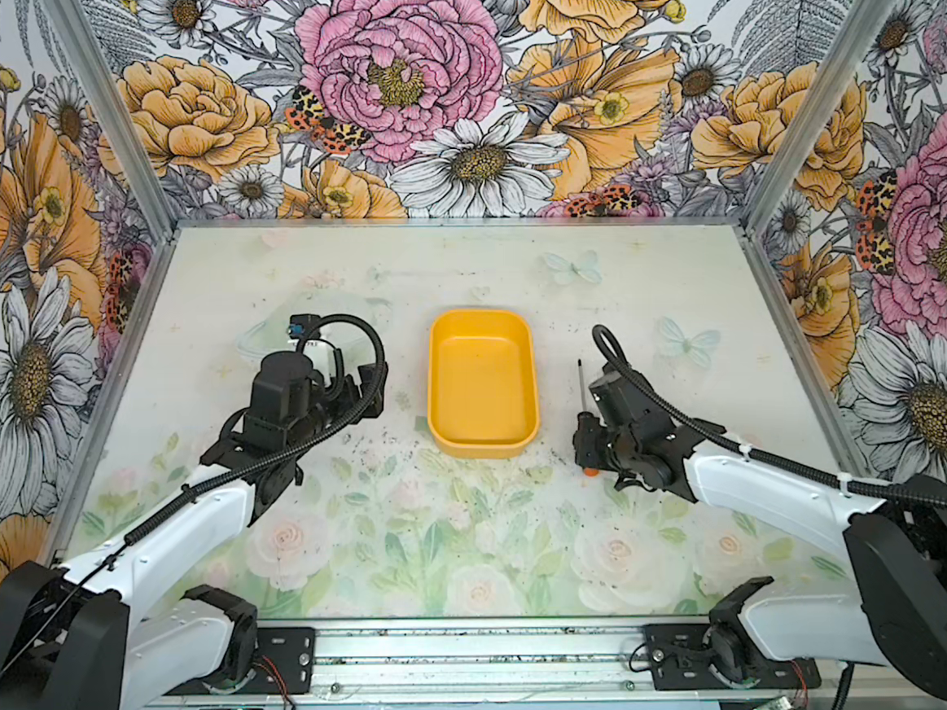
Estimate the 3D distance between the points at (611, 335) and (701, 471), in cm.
22.0
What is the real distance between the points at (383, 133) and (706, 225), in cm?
67.6
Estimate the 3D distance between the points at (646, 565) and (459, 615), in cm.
25.9
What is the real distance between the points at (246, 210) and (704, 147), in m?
0.898
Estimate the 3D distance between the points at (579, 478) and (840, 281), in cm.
56.0
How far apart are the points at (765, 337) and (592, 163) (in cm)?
43.6
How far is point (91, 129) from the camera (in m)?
1.022
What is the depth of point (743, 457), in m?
0.587
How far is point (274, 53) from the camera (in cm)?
100.1
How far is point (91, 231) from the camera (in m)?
1.026
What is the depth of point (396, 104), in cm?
107.5
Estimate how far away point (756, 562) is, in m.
0.832
